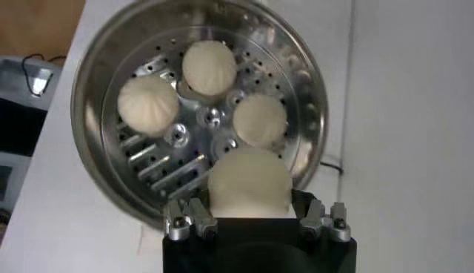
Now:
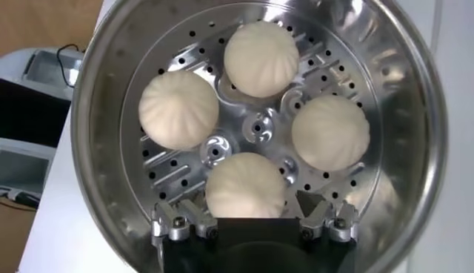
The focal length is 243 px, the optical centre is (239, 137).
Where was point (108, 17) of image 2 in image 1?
[97, 35]
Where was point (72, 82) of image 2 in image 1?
[37, 90]
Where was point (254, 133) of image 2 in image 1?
[206, 121]
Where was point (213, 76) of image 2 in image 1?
[174, 80]
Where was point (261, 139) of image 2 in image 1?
[212, 125]
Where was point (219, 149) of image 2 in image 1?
[179, 133]
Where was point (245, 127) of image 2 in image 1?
[199, 117]
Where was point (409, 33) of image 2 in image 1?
[304, 51]
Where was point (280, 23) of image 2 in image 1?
[223, 42]
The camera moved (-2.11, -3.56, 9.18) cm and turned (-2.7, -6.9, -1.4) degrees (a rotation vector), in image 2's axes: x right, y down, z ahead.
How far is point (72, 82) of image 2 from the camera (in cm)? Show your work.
Match in image 1: (37, 90)
Lens distortion: small
With the camera's turn undone = (37, 90) rotated by (2.7, 6.9, 1.4) degrees = (82, 78)
Disparity in x = 82 - 72 = 10 px
Pixels from centre = 82 - 239 = -157 px
Depth = (focal length · move right - pixels from centre · move ahead) / disparity = (243 · (-2.11) - (-157) · 9.18) / 10 = (-512.73 - (-1441.26)) / 10 = 928.53 / 10 = 92.9 cm
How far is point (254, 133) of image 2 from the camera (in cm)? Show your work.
Match in image 1: (206, 121)
Lens distortion: small
With the camera's turn undone = (206, 121) rotated by (2.7, 6.9, 1.4) degrees = (236, 109)
Disparity in y = 109 - 133 = -24 px
Pixels from centre = 109 - 137 = -28 px
Depth = (focal length · move down - pixels from centre · move ahead) / disparity = (243 · (-3.56) - (-28) · 9.18) / (-24) = (-865.08 - (-257.04)) / (-24) = -608.04 / (-24) = 25.3 cm
